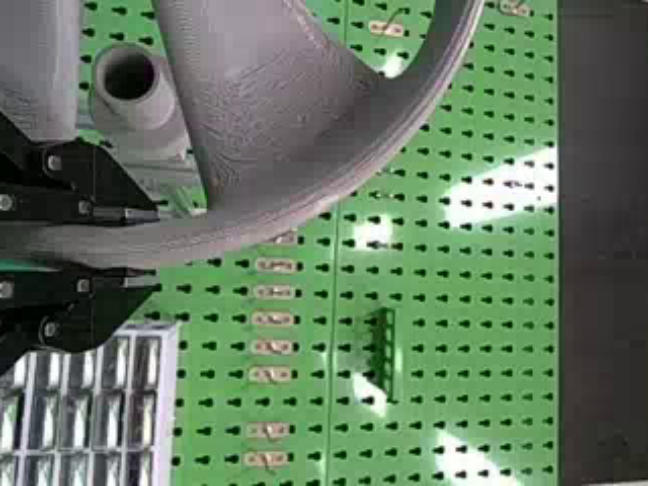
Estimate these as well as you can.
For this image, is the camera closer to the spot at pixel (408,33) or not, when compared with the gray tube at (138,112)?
no
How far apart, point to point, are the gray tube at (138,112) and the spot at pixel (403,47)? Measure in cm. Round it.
From the gray tube at (138,112) to the spot at pixel (403,47) it is 78 cm.
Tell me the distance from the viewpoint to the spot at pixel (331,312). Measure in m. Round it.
In camera coordinates, the spot at pixel (331,312) has a depth of 0.83 m.
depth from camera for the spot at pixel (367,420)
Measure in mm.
The spot at pixel (367,420) is at a depth of 830 mm.
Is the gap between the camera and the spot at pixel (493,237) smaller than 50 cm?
no
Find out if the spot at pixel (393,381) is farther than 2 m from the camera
no
